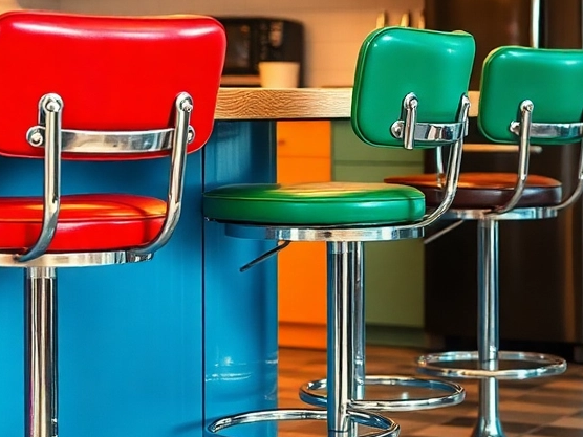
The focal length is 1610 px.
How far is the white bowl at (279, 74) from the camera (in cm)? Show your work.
Endpoints: (258, 75), (299, 75)
Physical size ≈ 15.9 cm
Apparent size = 299 − 258 = 41 px
Depth = focal length × physical size ÷ apparent size = 1610 × 15.9 ÷ 41 = 624.4 cm
